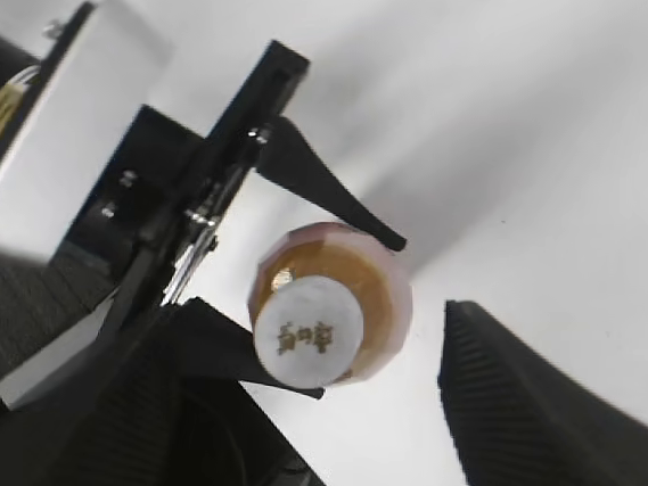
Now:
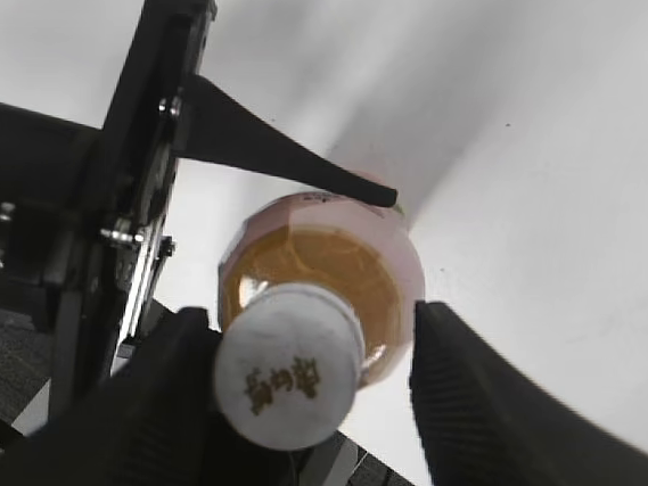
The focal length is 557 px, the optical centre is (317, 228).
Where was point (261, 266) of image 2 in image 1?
[295, 265]
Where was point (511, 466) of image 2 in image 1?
on the gripper
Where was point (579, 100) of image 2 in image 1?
[567, 216]
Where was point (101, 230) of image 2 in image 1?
[186, 210]
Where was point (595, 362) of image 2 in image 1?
hidden
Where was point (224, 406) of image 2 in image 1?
[260, 345]
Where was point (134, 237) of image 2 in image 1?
[208, 222]
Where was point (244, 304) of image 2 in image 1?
[278, 286]
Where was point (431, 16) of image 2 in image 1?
[461, 119]
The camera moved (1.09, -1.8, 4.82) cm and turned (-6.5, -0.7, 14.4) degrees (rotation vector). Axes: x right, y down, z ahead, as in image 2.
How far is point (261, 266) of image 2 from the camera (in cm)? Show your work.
In image 1: (295, 265)
Lens distortion: small
With the camera's turn undone = (295, 265) rotated by (6.5, 0.7, -14.4) degrees = (304, 206)
Disparity in y = 206 - 266 = -60 px
Pixels from centre = 206 - 228 = -22 px
Depth = (focal length × move down - pixels from centre × move ahead) / disparity = (557 × (-1.8) - (-22) × 4.82) / (-60) = (-1002.6 - (-106.04)) / (-60) = -896.56 / (-60) = 14.9 cm
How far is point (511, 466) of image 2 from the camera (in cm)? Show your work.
In image 1: it moves with the camera, so can't triangulate
Depth ≈ 6.9 cm
